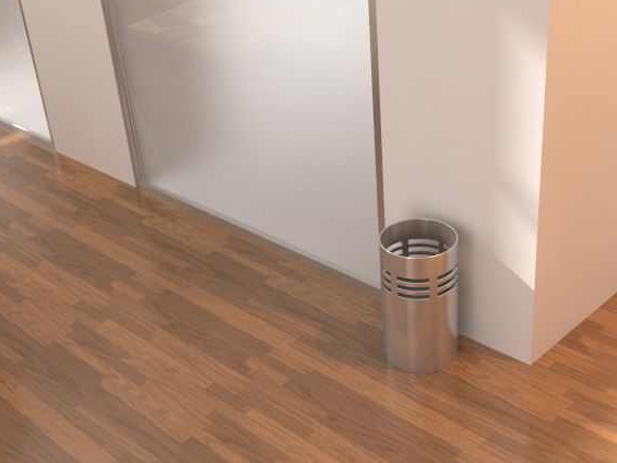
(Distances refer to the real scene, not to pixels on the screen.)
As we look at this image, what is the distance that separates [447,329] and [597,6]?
1081 mm

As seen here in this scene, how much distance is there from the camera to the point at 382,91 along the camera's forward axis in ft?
10.4

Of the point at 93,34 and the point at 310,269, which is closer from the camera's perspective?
the point at 310,269

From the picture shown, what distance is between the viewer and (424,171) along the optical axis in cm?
320

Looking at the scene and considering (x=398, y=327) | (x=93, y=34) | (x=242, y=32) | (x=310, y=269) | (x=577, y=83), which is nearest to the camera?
(x=577, y=83)

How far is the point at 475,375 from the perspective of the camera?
10.5 feet

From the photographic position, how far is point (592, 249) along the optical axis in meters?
3.29

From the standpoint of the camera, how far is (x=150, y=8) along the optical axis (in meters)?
3.92

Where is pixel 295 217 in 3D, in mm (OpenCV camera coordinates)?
(-53, -54, 3825)

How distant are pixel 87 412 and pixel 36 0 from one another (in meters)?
2.22

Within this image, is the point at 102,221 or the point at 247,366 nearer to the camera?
the point at 247,366

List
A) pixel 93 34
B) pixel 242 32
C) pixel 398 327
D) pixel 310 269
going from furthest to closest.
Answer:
pixel 93 34 → pixel 310 269 → pixel 242 32 → pixel 398 327

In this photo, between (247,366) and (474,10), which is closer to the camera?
(474,10)

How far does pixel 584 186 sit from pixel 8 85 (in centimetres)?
327

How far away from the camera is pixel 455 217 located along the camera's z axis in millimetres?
3188

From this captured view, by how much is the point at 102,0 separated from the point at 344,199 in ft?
4.77

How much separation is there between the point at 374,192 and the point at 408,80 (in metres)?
0.50

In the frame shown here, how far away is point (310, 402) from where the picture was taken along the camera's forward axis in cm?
314

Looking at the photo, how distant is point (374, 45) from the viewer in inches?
123

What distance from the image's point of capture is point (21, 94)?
507 cm

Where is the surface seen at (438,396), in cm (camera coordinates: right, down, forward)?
(41, 53, 313)

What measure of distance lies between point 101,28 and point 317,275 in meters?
1.48

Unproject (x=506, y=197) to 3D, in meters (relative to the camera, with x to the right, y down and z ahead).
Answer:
(0.60, -0.10, 3.00)
